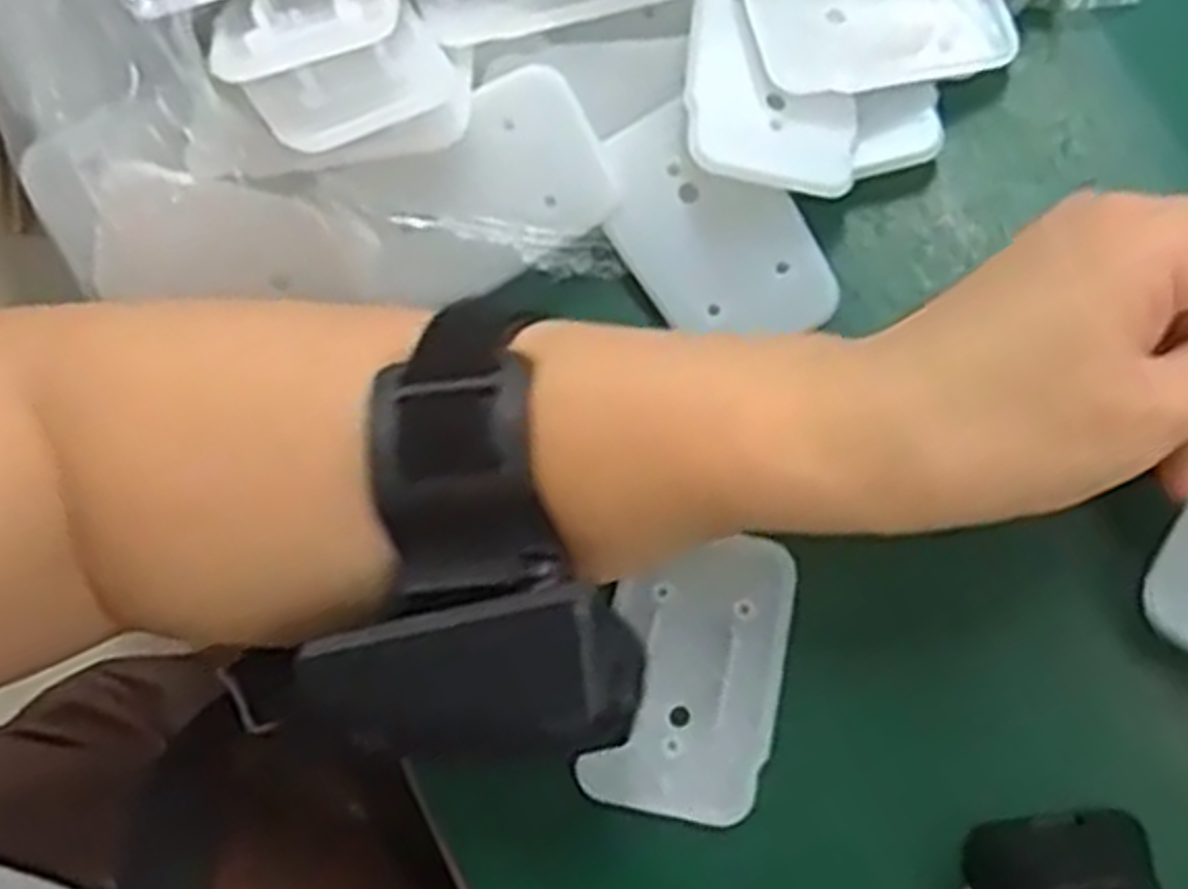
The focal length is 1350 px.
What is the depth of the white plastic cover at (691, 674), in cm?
33.2
